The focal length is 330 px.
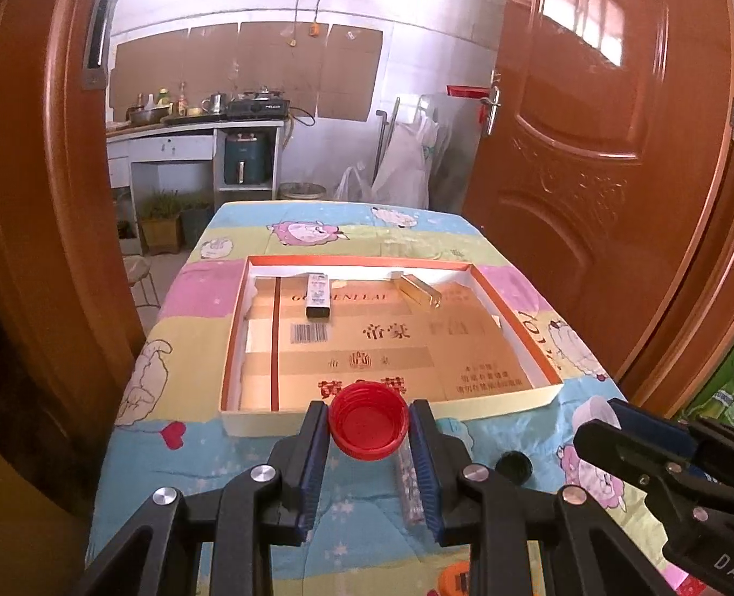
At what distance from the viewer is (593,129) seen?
1.867 ft

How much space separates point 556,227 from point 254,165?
149.1 centimetres

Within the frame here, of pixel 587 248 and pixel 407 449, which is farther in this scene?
pixel 587 248

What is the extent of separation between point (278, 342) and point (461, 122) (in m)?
1.828

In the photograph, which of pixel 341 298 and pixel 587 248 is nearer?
pixel 341 298

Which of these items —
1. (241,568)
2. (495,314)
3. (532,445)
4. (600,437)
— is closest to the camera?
(241,568)

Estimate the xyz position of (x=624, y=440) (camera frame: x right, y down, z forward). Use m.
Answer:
(0.103, 0.054, 0.093)

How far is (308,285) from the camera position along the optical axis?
1.237 feet

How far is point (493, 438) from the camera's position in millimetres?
248

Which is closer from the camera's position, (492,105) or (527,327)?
(527,327)

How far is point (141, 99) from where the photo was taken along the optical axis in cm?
149.7

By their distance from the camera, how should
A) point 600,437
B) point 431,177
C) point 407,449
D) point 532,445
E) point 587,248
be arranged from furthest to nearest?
point 431,177
point 587,248
point 532,445
point 407,449
point 600,437

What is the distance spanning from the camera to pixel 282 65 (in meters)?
1.641

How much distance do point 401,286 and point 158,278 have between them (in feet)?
5.089

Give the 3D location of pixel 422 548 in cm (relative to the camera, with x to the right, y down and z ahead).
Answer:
(3.6, 16.3, 16.8)

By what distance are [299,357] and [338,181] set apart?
1.959 meters

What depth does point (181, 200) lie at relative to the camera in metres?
1.694

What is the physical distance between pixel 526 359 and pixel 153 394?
36.6 cm

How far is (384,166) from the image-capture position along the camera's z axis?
5.396 ft

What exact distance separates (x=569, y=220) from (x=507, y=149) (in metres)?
0.358

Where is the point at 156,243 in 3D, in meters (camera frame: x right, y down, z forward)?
(-1.223, -0.342, 1.631)

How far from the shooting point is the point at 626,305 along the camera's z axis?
532 millimetres

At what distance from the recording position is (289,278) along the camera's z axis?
40.5 cm
